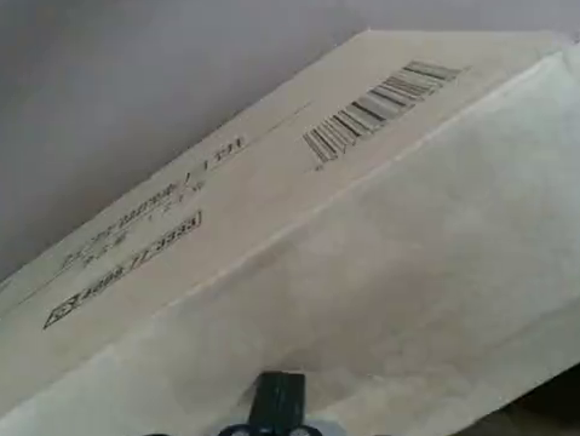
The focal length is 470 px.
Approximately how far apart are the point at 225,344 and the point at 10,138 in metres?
0.23

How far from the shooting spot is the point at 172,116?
308 millimetres

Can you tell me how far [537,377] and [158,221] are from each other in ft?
0.56

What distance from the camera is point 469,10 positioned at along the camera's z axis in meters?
0.31

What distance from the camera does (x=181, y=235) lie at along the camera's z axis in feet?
0.60

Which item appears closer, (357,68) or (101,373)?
(101,373)

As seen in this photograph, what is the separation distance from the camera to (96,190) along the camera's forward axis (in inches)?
12.47

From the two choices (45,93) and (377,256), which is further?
(45,93)

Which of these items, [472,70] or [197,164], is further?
[197,164]

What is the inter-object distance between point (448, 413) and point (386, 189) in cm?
9.1

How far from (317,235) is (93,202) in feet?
0.76

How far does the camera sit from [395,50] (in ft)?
0.73

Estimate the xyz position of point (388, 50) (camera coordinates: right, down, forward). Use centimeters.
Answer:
(4.7, -8.0, 22.9)

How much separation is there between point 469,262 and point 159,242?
0.12m

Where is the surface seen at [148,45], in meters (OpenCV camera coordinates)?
(-0.085, -0.103, 0.291)

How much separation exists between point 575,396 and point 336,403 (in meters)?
0.17

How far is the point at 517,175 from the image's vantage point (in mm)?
134

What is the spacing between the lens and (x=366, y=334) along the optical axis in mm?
147

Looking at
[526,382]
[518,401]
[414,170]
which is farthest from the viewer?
[518,401]

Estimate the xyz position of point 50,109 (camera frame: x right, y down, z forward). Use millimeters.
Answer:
(-146, -66, 296)

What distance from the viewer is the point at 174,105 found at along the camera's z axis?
1.002 feet

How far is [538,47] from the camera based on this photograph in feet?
0.43

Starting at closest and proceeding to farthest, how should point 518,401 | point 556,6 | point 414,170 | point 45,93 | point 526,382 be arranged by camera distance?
point 414,170, point 526,382, point 518,401, point 45,93, point 556,6
